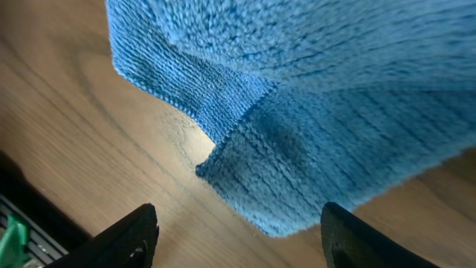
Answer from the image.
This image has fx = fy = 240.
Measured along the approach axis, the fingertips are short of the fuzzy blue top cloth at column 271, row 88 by 3.6 centimetres.
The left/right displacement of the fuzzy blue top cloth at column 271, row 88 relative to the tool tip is 1.6 centimetres right.
